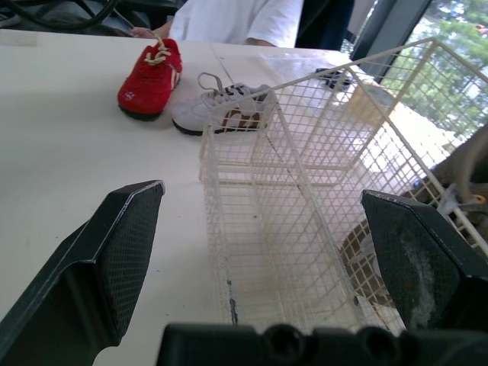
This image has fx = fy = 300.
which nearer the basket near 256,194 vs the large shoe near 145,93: the basket
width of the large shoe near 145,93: 66 millimeters
